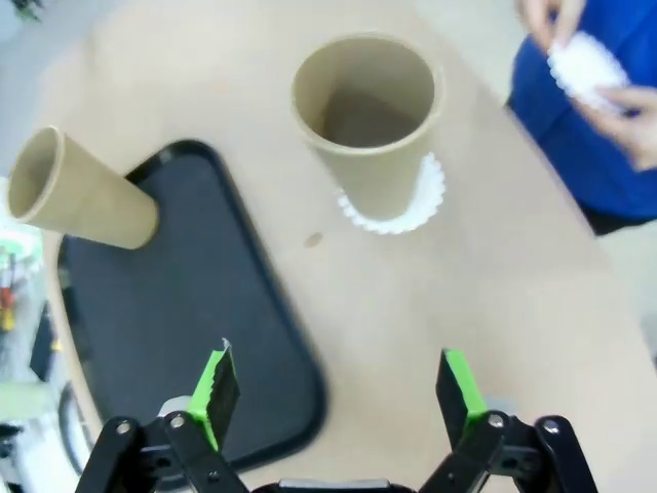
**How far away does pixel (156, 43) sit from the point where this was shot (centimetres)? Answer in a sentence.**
Its depth is about 44.2 cm.

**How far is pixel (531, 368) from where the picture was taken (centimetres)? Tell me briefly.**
Approximately 28.1 cm.

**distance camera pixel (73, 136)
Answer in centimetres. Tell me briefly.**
Somewhere near 43.7 cm.

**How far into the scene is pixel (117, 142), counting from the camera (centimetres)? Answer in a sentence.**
It's 41.2 cm away.

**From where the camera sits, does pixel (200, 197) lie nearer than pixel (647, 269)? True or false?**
true

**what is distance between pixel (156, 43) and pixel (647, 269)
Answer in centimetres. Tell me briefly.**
About 157.4 cm, straight-line.

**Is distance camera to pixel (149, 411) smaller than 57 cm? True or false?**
true

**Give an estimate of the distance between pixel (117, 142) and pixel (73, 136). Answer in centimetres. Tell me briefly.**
Roughly 11.2 cm.

